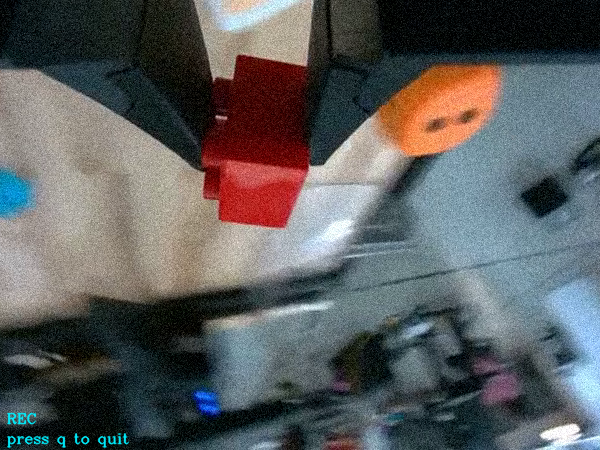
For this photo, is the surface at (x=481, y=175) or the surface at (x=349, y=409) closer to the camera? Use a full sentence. For the surface at (x=481, y=175) versus the surface at (x=349, y=409), closer to the camera is the surface at (x=481, y=175).
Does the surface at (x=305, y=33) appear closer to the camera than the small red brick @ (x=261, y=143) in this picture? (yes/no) No
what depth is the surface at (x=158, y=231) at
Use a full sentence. The surface at (x=158, y=231) sits 44.8 cm from the camera.
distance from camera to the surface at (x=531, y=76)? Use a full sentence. The distance between the lens and the surface at (x=531, y=76) is 176.5 cm.
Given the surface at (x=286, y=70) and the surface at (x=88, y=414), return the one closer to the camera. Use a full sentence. Comparing how far the surface at (x=286, y=70) and the surface at (x=88, y=414) are from the camera, the nearer is the surface at (x=286, y=70).
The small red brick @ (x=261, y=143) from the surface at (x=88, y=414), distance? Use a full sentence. distance from the small red brick @ (x=261, y=143) to the surface at (x=88, y=414) is roughly 26.2 cm
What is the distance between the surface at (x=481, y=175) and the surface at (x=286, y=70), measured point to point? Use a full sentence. The distance separating the surface at (x=481, y=175) and the surface at (x=286, y=70) is roughly 250.3 cm.
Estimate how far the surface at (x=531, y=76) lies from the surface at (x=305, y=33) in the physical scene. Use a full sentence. The straight-line distance between the surface at (x=305, y=33) and the surface at (x=531, y=76) is 184.8 cm.
